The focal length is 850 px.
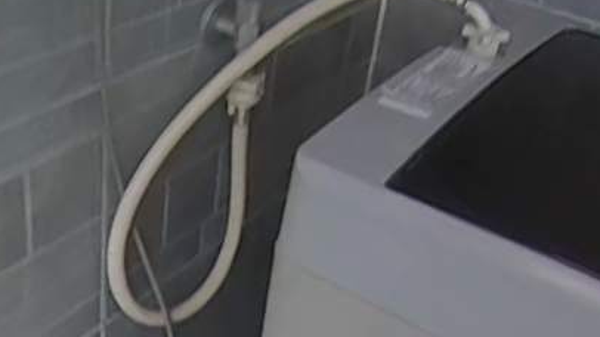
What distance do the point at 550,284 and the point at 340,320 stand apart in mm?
179

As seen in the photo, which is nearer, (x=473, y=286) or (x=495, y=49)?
(x=473, y=286)

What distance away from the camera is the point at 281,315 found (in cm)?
71.5

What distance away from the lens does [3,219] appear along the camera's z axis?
2.386 feet

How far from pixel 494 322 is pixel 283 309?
0.190 m

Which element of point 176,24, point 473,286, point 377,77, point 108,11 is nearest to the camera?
point 473,286

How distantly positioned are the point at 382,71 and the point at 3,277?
2.320ft

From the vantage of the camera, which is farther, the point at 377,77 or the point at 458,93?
the point at 377,77

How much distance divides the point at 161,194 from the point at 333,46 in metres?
0.347

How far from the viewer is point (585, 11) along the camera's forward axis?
107.4 centimetres

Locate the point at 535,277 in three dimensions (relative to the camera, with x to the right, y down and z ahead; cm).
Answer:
(15.5, 7.2, 56.6)

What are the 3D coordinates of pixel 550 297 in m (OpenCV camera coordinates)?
(0.164, 0.085, 0.565)

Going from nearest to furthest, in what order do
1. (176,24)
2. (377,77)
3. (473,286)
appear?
(473,286), (176,24), (377,77)

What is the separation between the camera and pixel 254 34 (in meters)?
0.873

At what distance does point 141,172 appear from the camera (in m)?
0.847

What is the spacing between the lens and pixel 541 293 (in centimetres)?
56.7

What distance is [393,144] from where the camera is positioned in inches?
29.16

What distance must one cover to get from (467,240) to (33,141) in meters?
0.379

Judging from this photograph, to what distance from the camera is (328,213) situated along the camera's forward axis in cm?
63.7

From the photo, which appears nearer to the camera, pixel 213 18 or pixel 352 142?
pixel 352 142

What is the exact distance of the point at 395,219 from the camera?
60.9 centimetres

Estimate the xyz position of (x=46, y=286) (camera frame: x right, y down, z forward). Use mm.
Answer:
(-248, 115, 819)

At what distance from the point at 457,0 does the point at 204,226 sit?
0.410 metres
